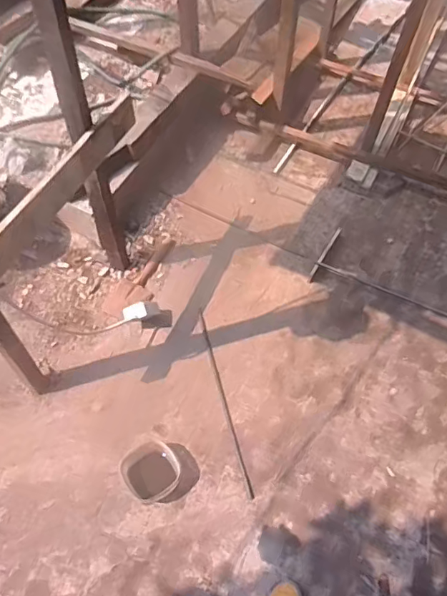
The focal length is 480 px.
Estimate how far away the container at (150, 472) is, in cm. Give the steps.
Endpoints: (133, 449), (169, 497)
Real span ≈ 17.4 cm
Span in pixels = √((169 - 133)² + (497 - 449)²) = 60 px
Depth = focal length × real span / span in pixels = 480 × 17.4 / 60 = 139.2 cm
